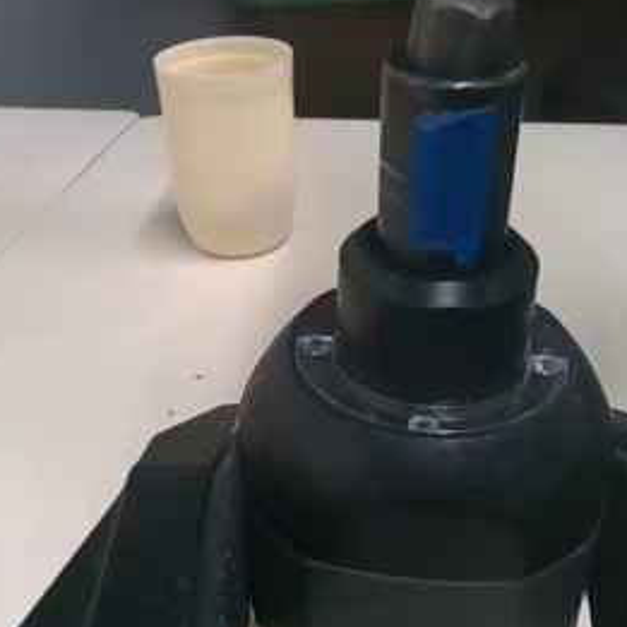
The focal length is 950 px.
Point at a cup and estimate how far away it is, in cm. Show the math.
Position in the image: (227, 87)
Opposite edges: (222, 37), (227, 255)
Apparent size = √((227 − 222)² + (255 − 37)²) = 218 px
Actual size ≈ 10.0 cm
Depth = focal length × actual size ÷ apparent size = 950 × 10.0 ÷ 218 = 43.6 cm
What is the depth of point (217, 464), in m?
0.082
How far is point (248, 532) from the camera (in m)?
0.082
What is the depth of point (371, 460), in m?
0.073
